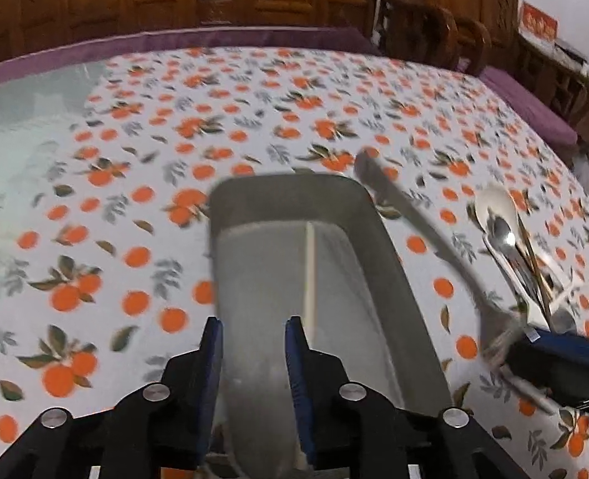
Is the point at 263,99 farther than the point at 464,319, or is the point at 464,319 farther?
the point at 263,99

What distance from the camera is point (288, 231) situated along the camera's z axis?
289 mm

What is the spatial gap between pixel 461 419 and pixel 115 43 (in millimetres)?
1244

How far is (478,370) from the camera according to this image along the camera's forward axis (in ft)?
0.758

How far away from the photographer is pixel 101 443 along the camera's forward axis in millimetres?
60

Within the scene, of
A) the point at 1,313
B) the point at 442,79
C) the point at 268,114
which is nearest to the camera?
the point at 1,313

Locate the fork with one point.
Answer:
(419, 222)

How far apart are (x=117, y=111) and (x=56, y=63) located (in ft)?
2.453

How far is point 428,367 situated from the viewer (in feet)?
0.606

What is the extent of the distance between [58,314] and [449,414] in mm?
257

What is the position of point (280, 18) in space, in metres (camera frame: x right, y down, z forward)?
(-0.031, -0.811, 1.068)

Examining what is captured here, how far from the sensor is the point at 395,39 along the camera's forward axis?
94.2 centimetres

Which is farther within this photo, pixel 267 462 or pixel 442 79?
pixel 442 79

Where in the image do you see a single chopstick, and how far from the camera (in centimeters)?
(309,275), 26.4 centimeters

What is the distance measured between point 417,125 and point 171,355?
44.2 cm

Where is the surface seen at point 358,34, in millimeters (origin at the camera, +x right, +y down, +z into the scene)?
(261, -759, 1098)

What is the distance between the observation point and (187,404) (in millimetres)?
76

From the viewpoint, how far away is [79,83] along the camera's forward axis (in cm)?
44.9

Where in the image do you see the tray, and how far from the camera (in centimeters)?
[388, 253], 23.3 centimeters

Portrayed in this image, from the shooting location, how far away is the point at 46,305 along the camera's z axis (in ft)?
0.691
